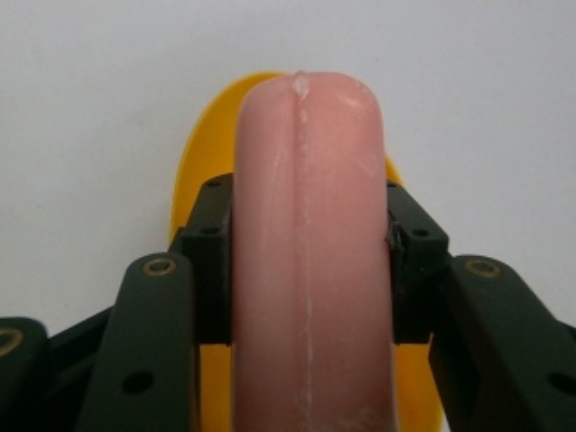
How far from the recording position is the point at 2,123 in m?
0.161

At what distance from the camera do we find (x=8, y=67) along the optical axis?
0.556 feet

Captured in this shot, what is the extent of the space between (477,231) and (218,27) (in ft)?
0.510

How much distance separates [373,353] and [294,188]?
31 millimetres

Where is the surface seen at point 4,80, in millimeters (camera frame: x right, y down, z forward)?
(-126, -60, 167)

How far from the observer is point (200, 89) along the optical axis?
180 millimetres

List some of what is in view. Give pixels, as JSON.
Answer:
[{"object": "dish", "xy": [202, 162]}]

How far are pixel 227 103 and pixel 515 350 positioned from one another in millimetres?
96

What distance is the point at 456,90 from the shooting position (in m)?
0.197

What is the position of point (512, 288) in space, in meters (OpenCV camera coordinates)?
(0.038, 0.012, 0.067)

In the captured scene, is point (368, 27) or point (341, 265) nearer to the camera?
point (341, 265)

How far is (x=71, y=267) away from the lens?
148 mm

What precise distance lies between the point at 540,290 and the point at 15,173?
0.227m

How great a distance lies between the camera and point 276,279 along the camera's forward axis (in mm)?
67

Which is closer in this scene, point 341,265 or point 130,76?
point 341,265

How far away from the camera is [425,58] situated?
0.658 feet

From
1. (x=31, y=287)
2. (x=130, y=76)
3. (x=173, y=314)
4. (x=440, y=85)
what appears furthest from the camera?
(x=440, y=85)

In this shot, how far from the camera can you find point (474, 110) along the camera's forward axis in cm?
19.5
